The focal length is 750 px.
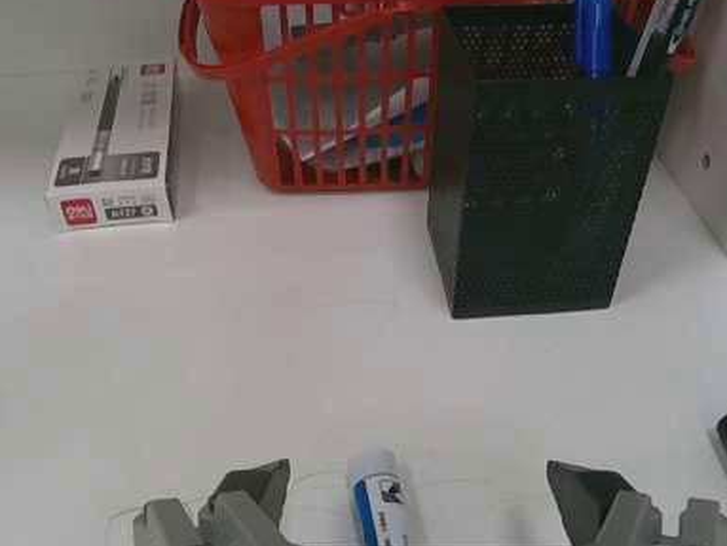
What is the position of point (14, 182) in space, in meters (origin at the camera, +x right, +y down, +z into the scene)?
(-0.188, -0.048, 0.406)

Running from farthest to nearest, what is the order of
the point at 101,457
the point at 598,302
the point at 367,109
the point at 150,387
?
the point at 367,109 > the point at 598,302 > the point at 150,387 > the point at 101,457

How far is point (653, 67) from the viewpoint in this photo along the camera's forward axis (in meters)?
0.257

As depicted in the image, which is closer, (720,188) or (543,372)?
(543,372)

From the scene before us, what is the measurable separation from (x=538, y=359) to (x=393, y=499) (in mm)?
99

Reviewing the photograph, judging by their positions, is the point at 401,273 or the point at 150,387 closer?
the point at 150,387

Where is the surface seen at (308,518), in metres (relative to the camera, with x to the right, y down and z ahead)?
(-0.018, 0.082, 0.245)

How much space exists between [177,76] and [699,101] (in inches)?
12.39

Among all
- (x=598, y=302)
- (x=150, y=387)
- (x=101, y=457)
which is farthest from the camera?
(x=598, y=302)

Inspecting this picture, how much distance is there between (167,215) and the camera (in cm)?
37.4

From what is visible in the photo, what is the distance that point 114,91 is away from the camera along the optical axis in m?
0.437

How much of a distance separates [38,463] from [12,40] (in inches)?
13.24

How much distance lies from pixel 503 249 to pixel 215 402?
0.128 meters

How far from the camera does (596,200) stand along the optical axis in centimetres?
28.5

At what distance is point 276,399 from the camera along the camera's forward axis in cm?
28.6

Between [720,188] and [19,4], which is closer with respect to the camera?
[720,188]

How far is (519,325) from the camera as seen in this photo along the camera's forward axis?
1.039ft

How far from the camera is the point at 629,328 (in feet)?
1.030

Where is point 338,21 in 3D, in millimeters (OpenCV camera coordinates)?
(-10, -103, 312)

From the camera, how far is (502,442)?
0.268 m

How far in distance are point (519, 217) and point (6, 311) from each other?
223 millimetres

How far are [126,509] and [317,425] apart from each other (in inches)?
2.85

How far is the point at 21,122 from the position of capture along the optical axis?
45.8 centimetres
